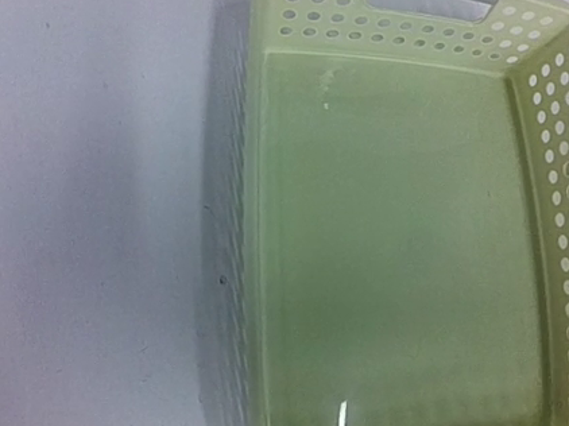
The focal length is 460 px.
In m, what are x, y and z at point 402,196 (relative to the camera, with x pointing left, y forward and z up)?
(-0.072, 0.277, 0.011)

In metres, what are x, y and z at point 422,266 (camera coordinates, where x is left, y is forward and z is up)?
(-0.082, 0.267, -0.032)

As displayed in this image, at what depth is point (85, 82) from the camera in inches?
10.82

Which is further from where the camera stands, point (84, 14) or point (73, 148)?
point (84, 14)

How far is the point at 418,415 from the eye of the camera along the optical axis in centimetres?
24.3

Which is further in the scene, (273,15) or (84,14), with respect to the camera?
(84,14)

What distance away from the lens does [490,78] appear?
309mm

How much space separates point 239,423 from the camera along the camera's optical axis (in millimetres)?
233

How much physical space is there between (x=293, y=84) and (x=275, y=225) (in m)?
0.09

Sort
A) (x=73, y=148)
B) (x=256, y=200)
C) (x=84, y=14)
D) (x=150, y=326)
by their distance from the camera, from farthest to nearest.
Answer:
(x=84, y=14)
(x=73, y=148)
(x=150, y=326)
(x=256, y=200)

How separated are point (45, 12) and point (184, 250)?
20.8 centimetres

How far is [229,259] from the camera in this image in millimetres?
257

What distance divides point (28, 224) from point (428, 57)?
0.920 feet

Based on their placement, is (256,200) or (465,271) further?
(465,271)

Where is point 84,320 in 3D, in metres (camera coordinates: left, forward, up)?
(0.113, 0.239, -0.059)

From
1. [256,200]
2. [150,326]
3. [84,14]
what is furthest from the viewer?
[84,14]

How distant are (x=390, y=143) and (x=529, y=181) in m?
0.10

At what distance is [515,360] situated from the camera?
0.26 meters

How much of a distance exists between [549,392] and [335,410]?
0.481 feet

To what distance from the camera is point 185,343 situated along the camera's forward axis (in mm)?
242

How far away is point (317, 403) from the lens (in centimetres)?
24.0

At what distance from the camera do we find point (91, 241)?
250 millimetres

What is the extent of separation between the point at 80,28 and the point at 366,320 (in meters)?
0.27
